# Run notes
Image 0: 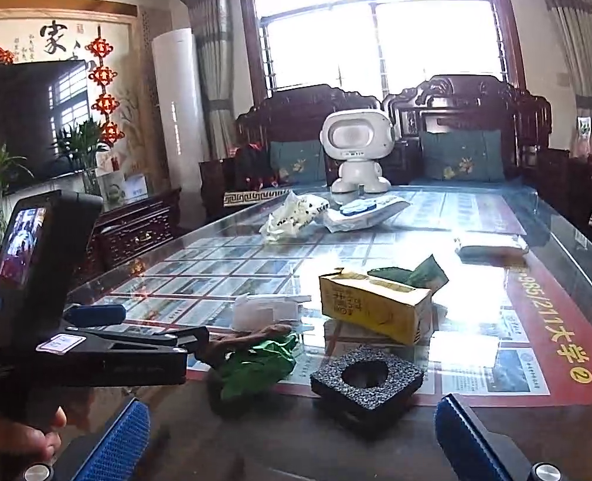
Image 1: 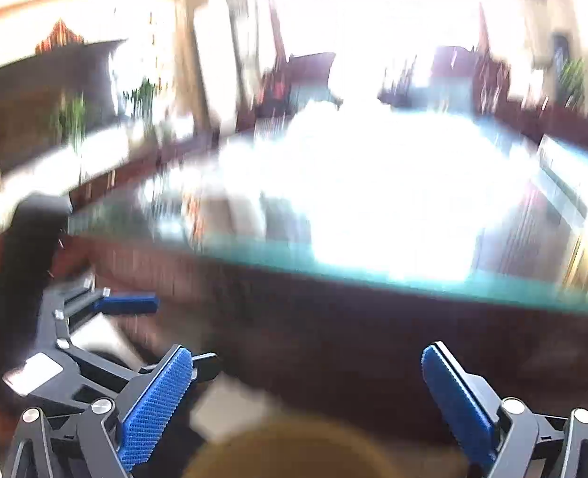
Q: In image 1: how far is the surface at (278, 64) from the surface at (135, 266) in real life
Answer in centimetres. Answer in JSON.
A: {"estimate_cm": 261.4}
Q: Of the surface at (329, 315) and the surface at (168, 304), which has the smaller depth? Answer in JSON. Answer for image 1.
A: {"estimate": "surface at (329, 315)"}
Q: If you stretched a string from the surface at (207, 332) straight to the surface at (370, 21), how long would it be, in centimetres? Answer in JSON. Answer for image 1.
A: {"estimate_cm": 277.4}
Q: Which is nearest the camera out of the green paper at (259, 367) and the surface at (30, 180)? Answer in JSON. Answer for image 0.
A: {"estimate": "green paper at (259, 367)"}
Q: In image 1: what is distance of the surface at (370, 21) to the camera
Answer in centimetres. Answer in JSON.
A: {"estimate_cm": 199.8}
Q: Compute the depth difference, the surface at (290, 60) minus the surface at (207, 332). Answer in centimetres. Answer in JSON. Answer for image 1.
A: {"estimate_cm": 194.6}
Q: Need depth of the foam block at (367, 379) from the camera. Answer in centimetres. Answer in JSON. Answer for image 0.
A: {"estimate_cm": 26.8}
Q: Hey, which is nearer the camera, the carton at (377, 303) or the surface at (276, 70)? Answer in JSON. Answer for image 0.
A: {"estimate": "carton at (377, 303)"}
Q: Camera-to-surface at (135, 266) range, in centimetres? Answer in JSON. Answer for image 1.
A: {"estimate_cm": 44.0}
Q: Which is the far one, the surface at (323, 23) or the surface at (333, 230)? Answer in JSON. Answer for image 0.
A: {"estimate": "surface at (323, 23)"}
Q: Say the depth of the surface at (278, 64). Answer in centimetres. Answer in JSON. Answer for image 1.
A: {"estimate_cm": 240.7}
